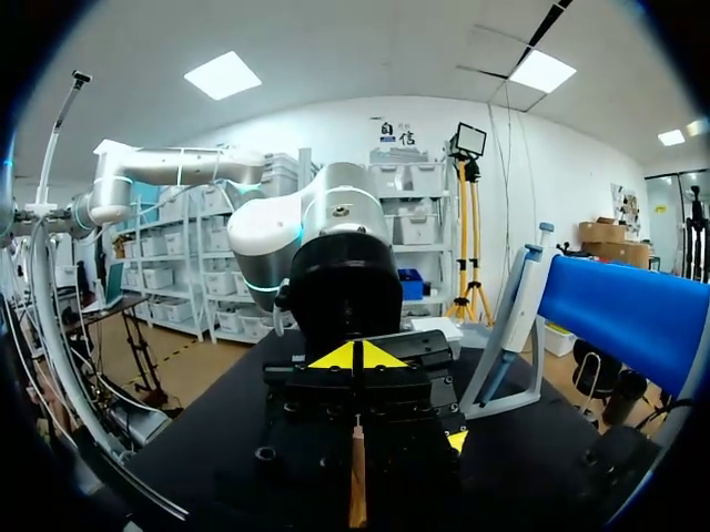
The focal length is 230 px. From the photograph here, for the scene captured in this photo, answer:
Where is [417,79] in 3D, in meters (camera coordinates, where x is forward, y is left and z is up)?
(1.786, -0.583, 1.810)

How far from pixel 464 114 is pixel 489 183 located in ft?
2.79

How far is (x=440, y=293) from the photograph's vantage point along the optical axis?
6.246ft

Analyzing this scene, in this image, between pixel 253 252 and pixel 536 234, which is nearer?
pixel 253 252

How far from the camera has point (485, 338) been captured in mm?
482

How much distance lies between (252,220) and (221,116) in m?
2.98

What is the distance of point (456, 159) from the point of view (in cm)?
149.6

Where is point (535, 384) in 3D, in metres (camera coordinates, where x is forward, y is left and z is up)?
(0.268, -0.296, -0.210)

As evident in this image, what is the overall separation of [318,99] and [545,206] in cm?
293.3

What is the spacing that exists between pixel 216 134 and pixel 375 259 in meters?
3.37

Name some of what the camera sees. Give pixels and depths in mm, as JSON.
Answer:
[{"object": "pipette", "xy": [511, 315], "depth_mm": 208}]

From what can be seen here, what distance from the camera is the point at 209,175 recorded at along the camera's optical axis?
0.48 metres

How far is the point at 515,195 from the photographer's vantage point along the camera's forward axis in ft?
7.02

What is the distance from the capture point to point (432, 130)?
215.0 cm

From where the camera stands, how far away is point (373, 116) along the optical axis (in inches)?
86.18

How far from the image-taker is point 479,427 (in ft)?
0.84

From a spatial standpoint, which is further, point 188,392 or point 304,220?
point 188,392

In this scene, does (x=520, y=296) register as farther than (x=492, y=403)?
No
